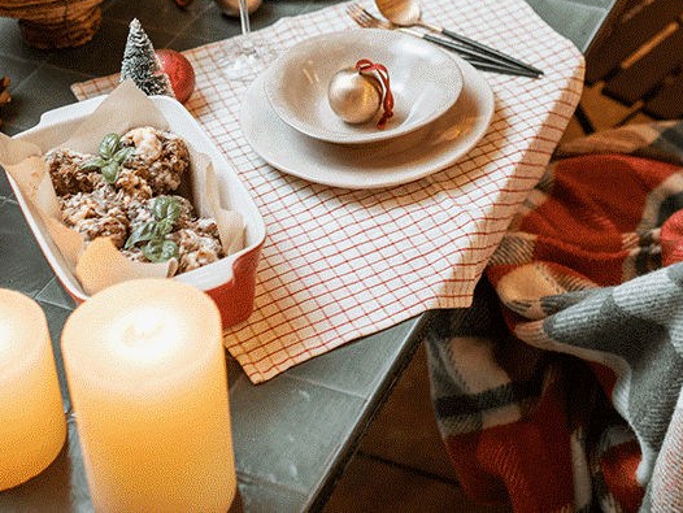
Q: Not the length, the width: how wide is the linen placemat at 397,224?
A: It measures about 0.38 m.
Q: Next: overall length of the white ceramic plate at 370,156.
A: 0.27 m end to end.
